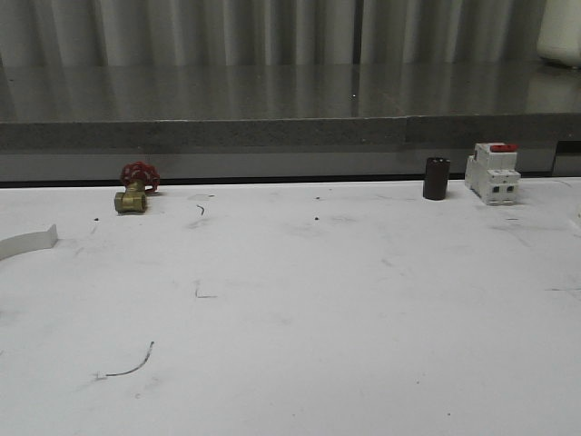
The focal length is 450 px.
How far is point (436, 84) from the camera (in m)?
1.283
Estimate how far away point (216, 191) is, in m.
0.636
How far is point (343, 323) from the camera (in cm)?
36.7
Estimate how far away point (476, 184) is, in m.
0.598
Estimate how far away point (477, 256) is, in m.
0.463
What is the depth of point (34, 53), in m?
1.239
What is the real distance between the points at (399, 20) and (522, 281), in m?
1.013
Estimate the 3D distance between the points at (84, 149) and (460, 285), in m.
0.532
